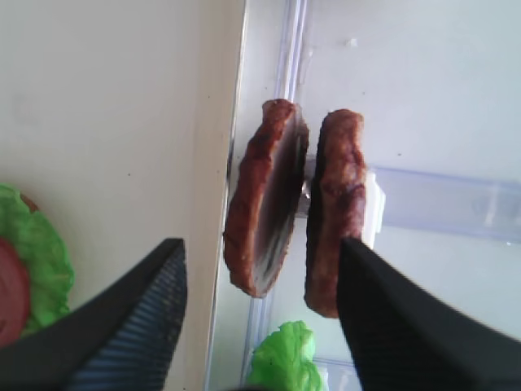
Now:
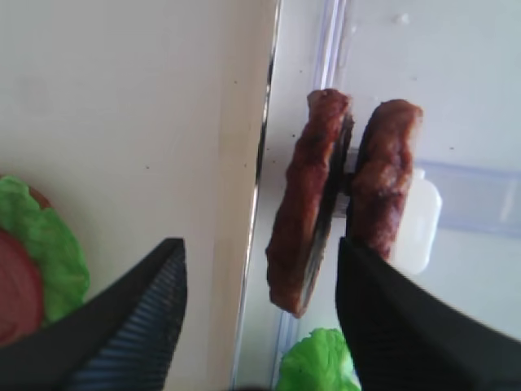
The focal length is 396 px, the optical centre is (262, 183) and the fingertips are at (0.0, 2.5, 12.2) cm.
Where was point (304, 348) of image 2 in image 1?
[274, 341]
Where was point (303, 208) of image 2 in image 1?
[251, 194]
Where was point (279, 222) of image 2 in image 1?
[232, 207]
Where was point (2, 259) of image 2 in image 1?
out of view
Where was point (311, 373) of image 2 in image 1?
[280, 365]
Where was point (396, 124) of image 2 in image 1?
[344, 129]
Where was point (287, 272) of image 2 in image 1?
[239, 250]
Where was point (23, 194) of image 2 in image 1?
[14, 198]
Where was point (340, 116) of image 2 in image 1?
[285, 119]
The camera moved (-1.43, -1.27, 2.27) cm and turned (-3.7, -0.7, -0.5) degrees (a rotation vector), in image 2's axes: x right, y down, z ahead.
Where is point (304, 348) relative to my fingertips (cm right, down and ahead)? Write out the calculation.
Match in image 1: (274, 341)
Lens distortion: small
Without the rotation = (274, 341) rotated by (3.7, 0.7, 0.5) degrees = (277, 312)
Disparity in y = 312 − 348 = -36 px
Pixels from centre = 312 − 183 = 129 px
Depth = (focal length × move down − pixels from centre × move ahead) ÷ disparity = (396 × (-1.27) − 129 × 2.27) ÷ (-36) = (-502.92 − 292.83) ÷ (-36) = -795.75 ÷ (-36) = 22.1 cm
Right of the camera = (x − centre x) × depth ÷ focal length = (304 − 262) × 22.1 ÷ 396 = 2.3 cm
Down from the camera = (y − centre y) × depth ÷ focal length = (348 − 183) × 22.1 ÷ 396 = 9.2 cm
Offset = (right, down, depth) − fingertips = (2.3, 9.2, 22.1) − (0.0, 2.5, 12.2) = (2.3, 6.7, 9.9) cm
Between the fingers? no
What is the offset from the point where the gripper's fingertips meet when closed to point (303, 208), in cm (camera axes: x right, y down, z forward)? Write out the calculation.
Match in image 1: (251, 194)
Lens distortion: small
Without the rotation = (251, 194) rotated by (3.7, 0.7, 0.5) degrees = (256, 168)
Disparity in x = 256 − 303 = -47 px
Pixels from centre = 256 − 262 = -6 px
Depth = (focal length × move right − pixels from centre × move ahead) ÷ disparity = (396 × (-1.43) − (-6) × 2.27) ÷ (-47) = (-566.28 − (-13.62)) ÷ (-47) = -552.66 ÷ (-47) = 11.8 cm
Right of the camera = (x − centre x) × depth ÷ focal length = (303 − 262) × 11.8 ÷ 396 = 1.2 cm
Down from the camera = (y − centre y) × depth ÷ focal length = (208 − 183) × 11.8 ÷ 396 = 0.7 cm
Offset = (right, down, depth) − fingertips = (1.2, 0.7, 11.8) − (0.0, 2.5, 12.2) = (1.2, -1.8, -0.4) cm
Between the fingers? no
